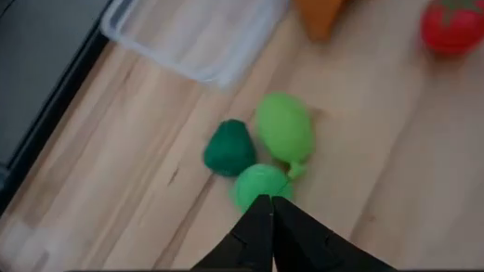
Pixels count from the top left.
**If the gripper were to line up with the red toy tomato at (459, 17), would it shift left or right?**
Right

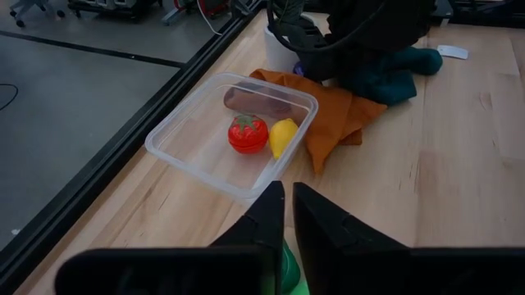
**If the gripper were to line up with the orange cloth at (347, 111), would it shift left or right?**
Right

